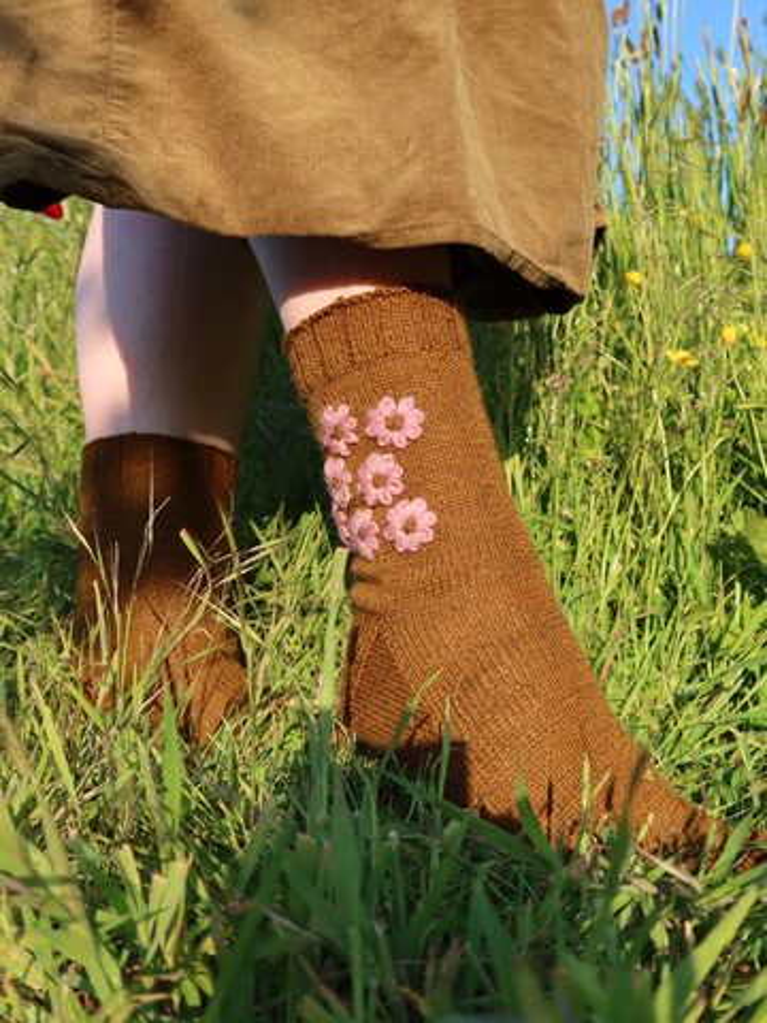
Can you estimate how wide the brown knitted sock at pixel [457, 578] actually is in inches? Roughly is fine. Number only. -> 4
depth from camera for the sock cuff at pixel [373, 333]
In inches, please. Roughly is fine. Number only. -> 31
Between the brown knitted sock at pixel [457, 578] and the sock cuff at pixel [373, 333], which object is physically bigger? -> brown knitted sock
